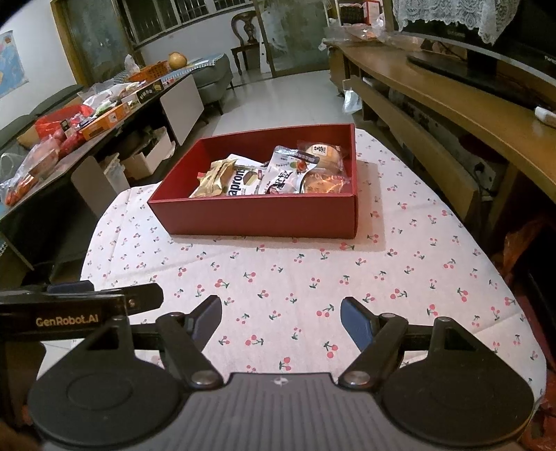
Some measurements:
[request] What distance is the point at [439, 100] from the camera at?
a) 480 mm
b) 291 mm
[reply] b)
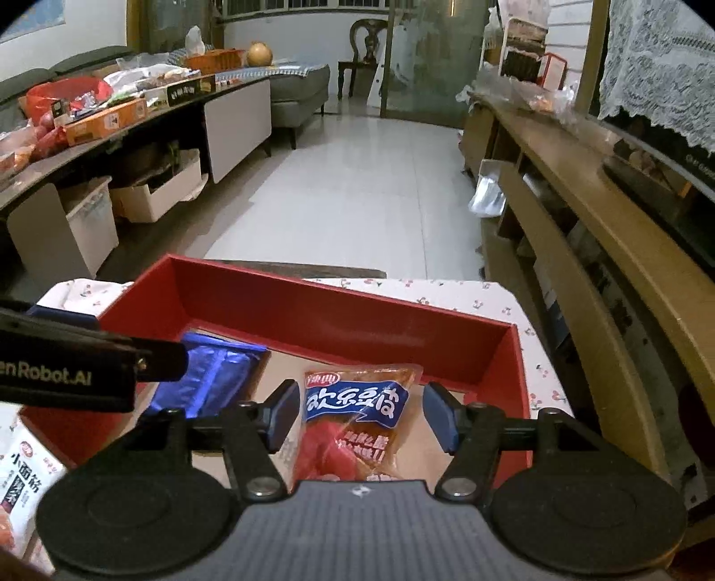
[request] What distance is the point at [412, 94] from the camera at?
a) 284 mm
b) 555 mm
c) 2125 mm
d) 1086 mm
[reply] c)
